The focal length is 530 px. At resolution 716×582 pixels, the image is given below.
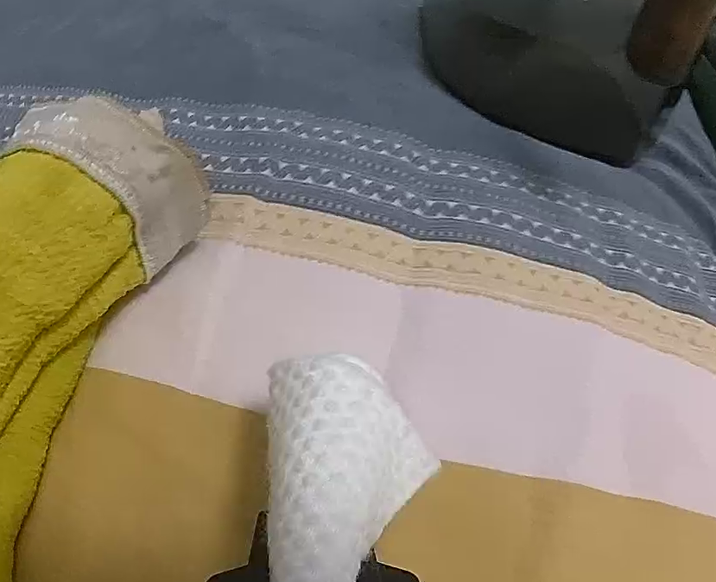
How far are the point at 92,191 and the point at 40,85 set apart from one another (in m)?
0.20

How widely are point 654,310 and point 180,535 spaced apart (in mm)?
198

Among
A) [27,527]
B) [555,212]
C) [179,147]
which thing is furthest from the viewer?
[555,212]

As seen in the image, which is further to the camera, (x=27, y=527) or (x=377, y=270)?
(x=377, y=270)

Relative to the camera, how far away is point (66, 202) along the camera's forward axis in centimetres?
14.4

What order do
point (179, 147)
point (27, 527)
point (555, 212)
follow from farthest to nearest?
point (555, 212) > point (179, 147) > point (27, 527)

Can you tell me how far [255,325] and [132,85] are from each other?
19.5cm

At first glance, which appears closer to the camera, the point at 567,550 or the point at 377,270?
the point at 567,550

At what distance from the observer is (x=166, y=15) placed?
0.33m

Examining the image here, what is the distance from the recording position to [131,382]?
0.16 meters

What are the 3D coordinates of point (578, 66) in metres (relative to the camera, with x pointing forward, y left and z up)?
(0.257, -0.119, 0.126)

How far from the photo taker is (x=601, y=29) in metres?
0.24

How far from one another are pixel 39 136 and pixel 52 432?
0.320 ft

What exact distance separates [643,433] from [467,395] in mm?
69

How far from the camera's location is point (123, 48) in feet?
1.00

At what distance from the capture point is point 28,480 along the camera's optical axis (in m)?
0.13

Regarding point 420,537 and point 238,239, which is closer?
point 420,537

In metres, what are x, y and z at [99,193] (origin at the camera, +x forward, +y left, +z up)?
(0.149, 0.077, 0.032)

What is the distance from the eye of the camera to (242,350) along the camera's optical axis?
172mm

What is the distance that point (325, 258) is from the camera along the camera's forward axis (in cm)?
19.7

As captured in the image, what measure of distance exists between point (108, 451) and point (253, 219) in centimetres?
10.2

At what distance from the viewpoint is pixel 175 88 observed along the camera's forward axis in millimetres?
280

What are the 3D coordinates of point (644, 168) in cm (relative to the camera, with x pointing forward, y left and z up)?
(27.9, -16.7, 7.8)
